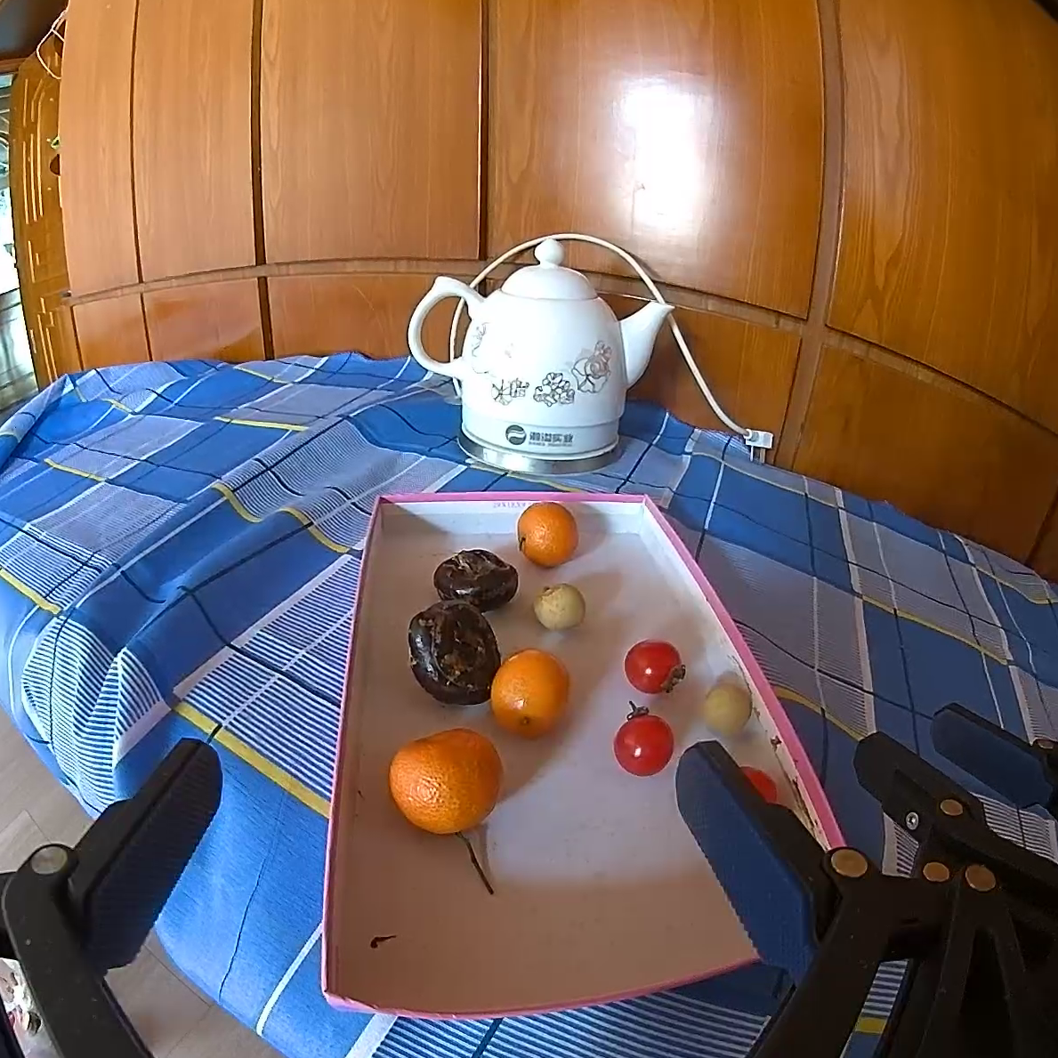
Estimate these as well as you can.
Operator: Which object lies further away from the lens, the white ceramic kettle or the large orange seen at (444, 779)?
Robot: I'd go with the white ceramic kettle.
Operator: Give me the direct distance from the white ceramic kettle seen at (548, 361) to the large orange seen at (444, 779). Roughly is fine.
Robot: About 13 inches.
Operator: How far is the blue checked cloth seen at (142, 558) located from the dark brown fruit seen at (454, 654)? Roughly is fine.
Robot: Around 9 inches, point to point.
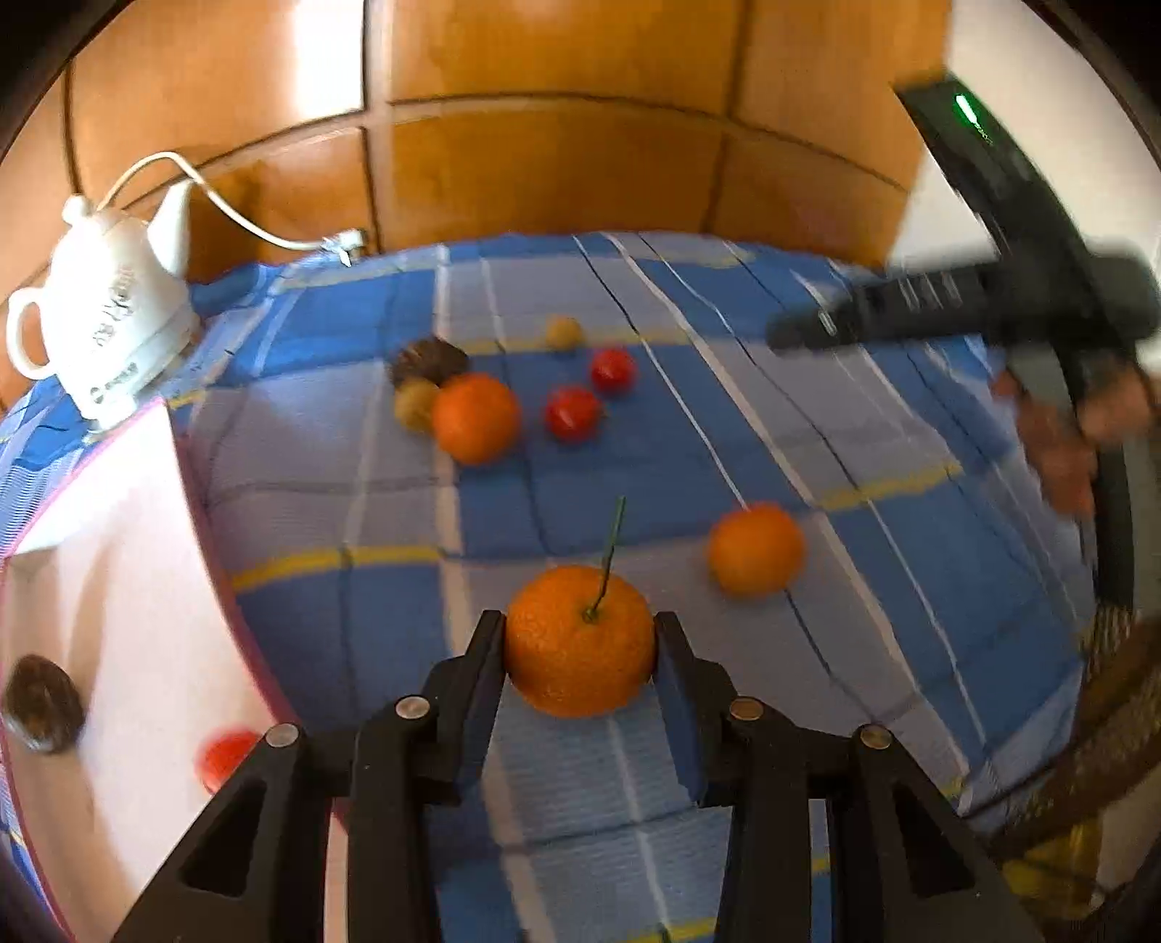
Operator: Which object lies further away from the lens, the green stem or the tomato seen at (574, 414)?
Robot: I'd go with the tomato.
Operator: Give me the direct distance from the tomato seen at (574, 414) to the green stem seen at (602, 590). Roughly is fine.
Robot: About 5 inches.
